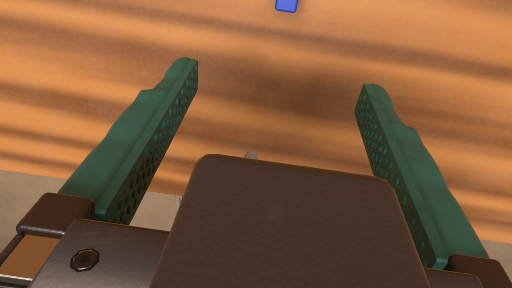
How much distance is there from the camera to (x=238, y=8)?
0.734 feet

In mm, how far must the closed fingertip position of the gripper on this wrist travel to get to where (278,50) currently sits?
82

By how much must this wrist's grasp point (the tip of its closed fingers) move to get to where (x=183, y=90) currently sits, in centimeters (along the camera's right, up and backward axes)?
(-4.1, -0.7, 2.8)

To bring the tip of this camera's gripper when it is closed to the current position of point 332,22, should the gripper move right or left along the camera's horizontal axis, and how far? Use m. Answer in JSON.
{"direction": "right", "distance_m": 0.041}

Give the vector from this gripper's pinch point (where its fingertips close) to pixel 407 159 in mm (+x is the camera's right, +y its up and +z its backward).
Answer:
(40, -34, 55)

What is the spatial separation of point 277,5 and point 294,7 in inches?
0.42

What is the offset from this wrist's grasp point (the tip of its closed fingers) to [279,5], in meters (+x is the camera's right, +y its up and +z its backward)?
(0.004, 0.058, -0.041)

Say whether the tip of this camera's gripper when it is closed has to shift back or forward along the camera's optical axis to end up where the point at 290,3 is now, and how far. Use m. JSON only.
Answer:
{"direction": "forward", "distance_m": 0.040}

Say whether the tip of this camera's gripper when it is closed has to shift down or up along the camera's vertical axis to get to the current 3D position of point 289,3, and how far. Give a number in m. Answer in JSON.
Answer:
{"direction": "up", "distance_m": 0.059}

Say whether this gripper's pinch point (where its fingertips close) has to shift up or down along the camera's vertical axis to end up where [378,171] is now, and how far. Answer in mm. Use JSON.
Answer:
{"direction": "down", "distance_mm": 39}

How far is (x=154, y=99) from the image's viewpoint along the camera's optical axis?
0.124m

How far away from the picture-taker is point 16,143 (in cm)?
31.3

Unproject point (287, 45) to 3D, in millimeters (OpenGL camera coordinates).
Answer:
(23, 70, -236)

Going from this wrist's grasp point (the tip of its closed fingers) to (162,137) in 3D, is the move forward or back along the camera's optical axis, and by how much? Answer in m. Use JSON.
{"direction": "back", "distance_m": 0.049}

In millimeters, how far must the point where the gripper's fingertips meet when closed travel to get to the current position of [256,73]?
88

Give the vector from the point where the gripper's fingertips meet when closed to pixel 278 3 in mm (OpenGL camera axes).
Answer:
(3, 59, -41)

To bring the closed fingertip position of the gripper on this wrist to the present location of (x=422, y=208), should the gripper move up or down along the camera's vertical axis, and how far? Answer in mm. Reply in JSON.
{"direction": "down", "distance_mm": 47}

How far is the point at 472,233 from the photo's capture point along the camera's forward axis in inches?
3.44
